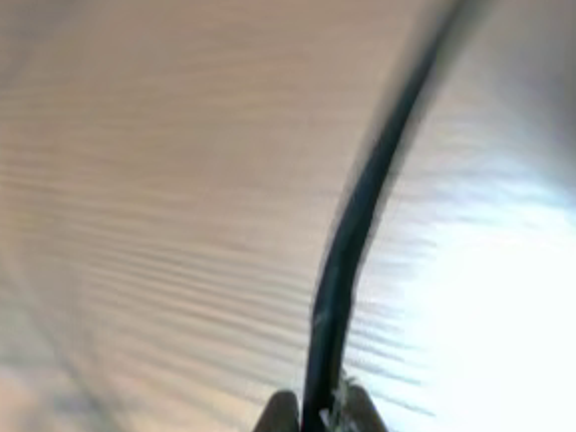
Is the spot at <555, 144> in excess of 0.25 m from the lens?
No
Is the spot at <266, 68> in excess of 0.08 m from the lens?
Yes
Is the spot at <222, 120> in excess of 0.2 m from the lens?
No
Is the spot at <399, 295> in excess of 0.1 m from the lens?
Yes
